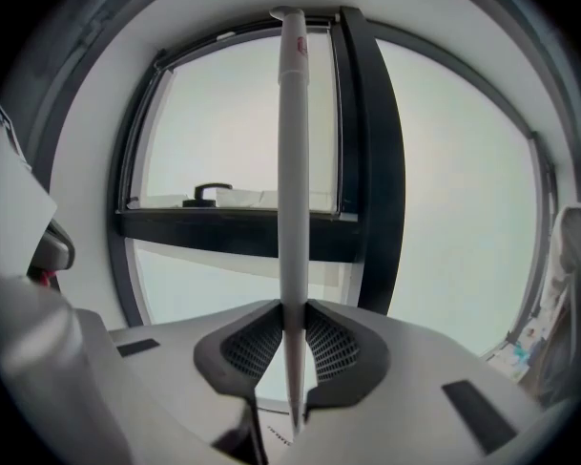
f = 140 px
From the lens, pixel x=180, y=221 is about 33.8 centimetres away.
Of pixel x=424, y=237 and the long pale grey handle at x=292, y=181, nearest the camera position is the long pale grey handle at x=292, y=181.
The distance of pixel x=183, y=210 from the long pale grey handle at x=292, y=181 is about 37.9 centimetres.
